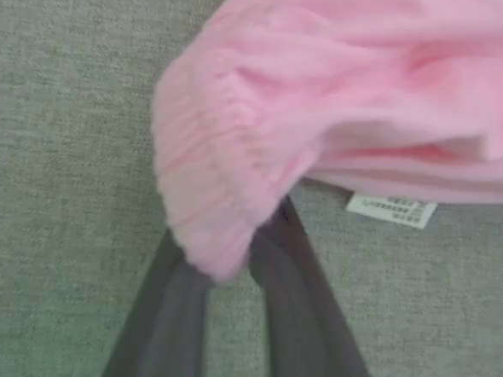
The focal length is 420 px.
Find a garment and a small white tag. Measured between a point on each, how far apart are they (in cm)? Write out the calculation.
Garment: pixel (484, 53), depth ≈ 13.0 cm
Small white tag: pixel (390, 211), depth ≈ 12.6 cm
Difference in the image plane ≈ 5.8 cm
Depth difference = 13.0 - 12.6 = 0.4 cm
Total distance = sqrt(difference in the image plane^2 + depth difference^2) = sqrt(5.8^2 + 0.4^2) = 5.8 cm
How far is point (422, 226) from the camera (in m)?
0.129
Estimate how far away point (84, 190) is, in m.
0.114
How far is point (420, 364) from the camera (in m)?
0.120
